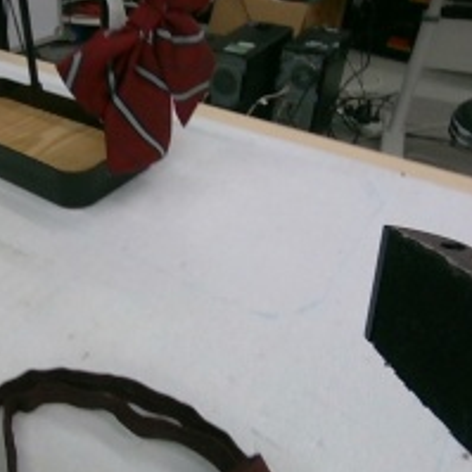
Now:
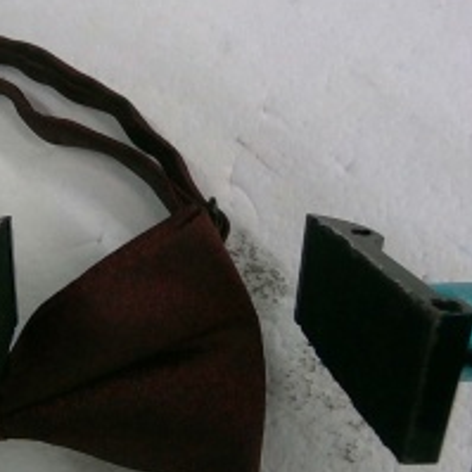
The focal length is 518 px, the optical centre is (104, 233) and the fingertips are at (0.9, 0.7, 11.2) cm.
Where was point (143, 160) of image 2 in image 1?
[206, 440]
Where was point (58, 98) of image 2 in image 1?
[143, 409]
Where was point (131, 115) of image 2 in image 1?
[194, 414]
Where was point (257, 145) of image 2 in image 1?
[265, 432]
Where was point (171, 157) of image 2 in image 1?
[224, 436]
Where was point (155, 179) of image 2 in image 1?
[215, 450]
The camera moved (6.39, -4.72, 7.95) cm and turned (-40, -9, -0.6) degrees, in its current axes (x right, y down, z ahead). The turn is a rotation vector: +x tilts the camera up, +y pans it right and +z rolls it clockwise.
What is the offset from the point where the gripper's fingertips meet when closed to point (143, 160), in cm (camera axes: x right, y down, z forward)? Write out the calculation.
In image 1: (206, 440)
Lens distortion: small
Corrected for the turn = (206, 440) rotated by (40, 9, 0.6) degrees = (293, 64)
Parallax in x = 293 − 143 = 150 px
Pixels from centre = 293 − 104 = 189 px
Depth = (focal length × move right − pixels from centre × move ahead) / parallax = (518 × 6.39 − 189 × 7.95) / 150 = (3310.02 − 1502.55) / 150 = 1807.47 / 150 = 12.0 cm
Right of the camera = (x − centre x) × depth / focal length = (143 − 104) × 12.0 / 518 = 0.9 cm
Down from the camera = (y − centre y) × depth / focal length = (160 − 233) × 12.0 / 518 = -1.7 cm
Offset = (right, down, depth) − fingertips = (0.9, -1.7, 12.0) − (0.9, 0.7, 11.2) = (0.0, -2.4, 0.8) cm
Would the fingertips close on that exact spot? no
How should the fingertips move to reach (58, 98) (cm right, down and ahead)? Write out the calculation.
In image 1: (143, 409)
Lens distortion: small
Corrected for the turn = (143, 409) rotated by (40, 9, 0.6) degrees = (231, 32)
Parallax in x = 231 − 58 = 173 px
Pixels from centre = 231 − 104 = 127 px
Depth = (focal length × move right − pixels from centre × move ahead) / parallax = (518 × 6.39 − 127 × 7.95) / 173 = (3310.02 − 1009.65) / 173 = 2300.37 / 173 = 13.3 cm
Right of the camera = (x − centre x) × depth / focal length = (58 − 104) × 13.3 / 518 = -1.2 cm
Down from the camera = (y − centre y) × depth / focal length = (98 − 233) × 13.3 / 518 = -3.5 cm
Offset = (right, down, depth) − fingertips = (-1.2, -3.5, 13.3) − (0.9, 0.7, 11.2) = (-2.1, -4.2, 2.1) cm
Would the fingertips close on that exact spot? no
